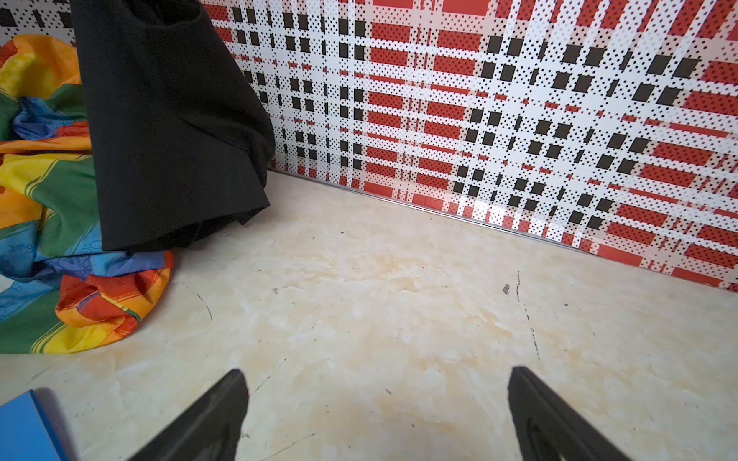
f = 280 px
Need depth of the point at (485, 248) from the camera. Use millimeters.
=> 459 millimeters
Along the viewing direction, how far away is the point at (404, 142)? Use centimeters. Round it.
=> 56 centimeters
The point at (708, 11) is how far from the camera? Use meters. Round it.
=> 0.32 meters
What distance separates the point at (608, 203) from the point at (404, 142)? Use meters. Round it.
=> 0.38 meters
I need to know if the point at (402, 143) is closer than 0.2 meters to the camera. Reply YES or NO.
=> NO
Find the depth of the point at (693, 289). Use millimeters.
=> 418 millimeters
